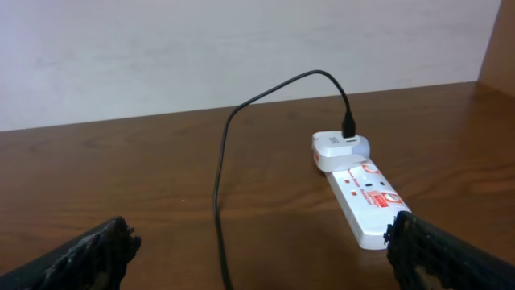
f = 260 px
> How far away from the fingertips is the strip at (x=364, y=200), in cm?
23.6 cm, roughly.
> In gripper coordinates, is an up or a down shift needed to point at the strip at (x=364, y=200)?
Move down.
